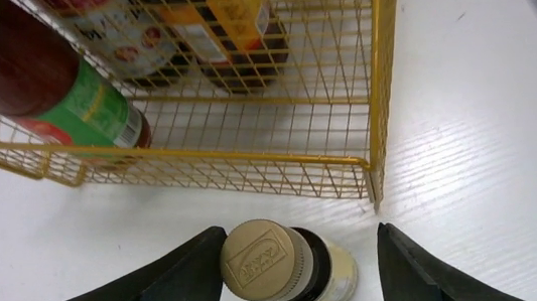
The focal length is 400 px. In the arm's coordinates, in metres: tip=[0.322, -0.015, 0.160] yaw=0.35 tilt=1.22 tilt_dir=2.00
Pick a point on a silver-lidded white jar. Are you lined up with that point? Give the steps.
Silver-lidded white jar: pixel (285, 267)
Going straight down, the gripper lands at: (301, 233)
Gap right in the image ≈ 0.001 m
Gap up in the image ≈ -0.015 m
Image right, in the arm's axes = (cos(yaw), sin(yaw)) = (cos(0.35), sin(0.35)) = (0.939, 0.343)
Image up, in the arm's axes = (-sin(yaw), cos(yaw)) = (-0.343, 0.939)
Move = gap right × image right + gap up × image up = 0.001 × (0.939, 0.343) + (-0.015) × (-0.343, 0.939) = (0.006, -0.014) m
Target = tip + move = (0.322, -0.015) + (0.006, -0.014) = (0.328, -0.029) m
Length of the move = √(0.006² + (-0.014)²) = 0.015 m
Lined up (within 0.02 m)? 0.015 < 0.02, so yes
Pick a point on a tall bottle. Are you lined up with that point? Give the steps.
Tall bottle: pixel (45, 88)
Going straight down, the gripper lands at: (301, 233)
Gap right in the image ≈ -0.135 m
Gap up in the image ≈ 0.081 m
Image right, in the arm's axes = (cos(yaw), sin(yaw)) = (cos(0.35), sin(0.35)) = (0.939, 0.343)
Image up, in the arm's axes = (-sin(yaw), cos(yaw)) = (-0.343, 0.939)
Move = gap right × image right + gap up × image up = -0.135 × (0.939, 0.343) + 0.081 × (-0.343, 0.939) = (-0.155, 0.030) m
Target = tip + move = (0.322, -0.015) + (-0.155, 0.030) = (0.167, 0.015) m
Length of the move = √((-0.155)² + 0.030²) = 0.158 m
Lined up (within 0.02 m)? 0.158 ≥ 0.02, so no
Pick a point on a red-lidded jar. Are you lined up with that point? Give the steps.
Red-lidded jar: pixel (225, 20)
Going straight down, the gripper lands at: (301, 233)
Gap right in the image ≈ -0.048 m
Gap up in the image ≈ 0.124 m
Image right, in the arm's axes = (cos(yaw), sin(yaw)) = (cos(0.35), sin(0.35)) = (0.939, 0.343)
Image up, in the arm's axes = (-sin(yaw), cos(yaw)) = (-0.343, 0.939)
Move = gap right × image right + gap up × image up = -0.048 × (0.939, 0.343) + 0.124 × (-0.343, 0.939) = (-0.088, 0.100) m
Target = tip + move = (0.322, -0.015) + (-0.088, 0.100) = (0.234, 0.085) m
Length of the move = √((-0.088)² + 0.100²) = 0.133 m
Lined up (within 0.02 m)? 0.133 ≥ 0.02, so no
